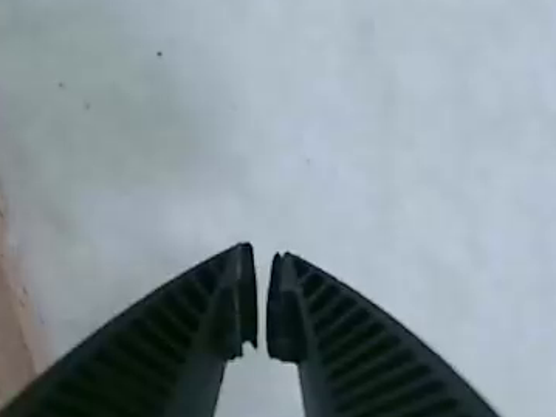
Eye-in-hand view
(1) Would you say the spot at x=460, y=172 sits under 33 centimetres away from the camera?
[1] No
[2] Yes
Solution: 2
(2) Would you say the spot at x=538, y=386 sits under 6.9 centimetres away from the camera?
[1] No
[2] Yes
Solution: 1
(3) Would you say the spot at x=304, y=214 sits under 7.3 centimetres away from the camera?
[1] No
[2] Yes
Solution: 1
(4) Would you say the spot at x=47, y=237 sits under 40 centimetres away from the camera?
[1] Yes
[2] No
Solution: 1
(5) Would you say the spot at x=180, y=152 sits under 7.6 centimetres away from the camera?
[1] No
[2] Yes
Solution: 1
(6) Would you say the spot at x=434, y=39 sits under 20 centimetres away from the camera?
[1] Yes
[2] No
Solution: 1
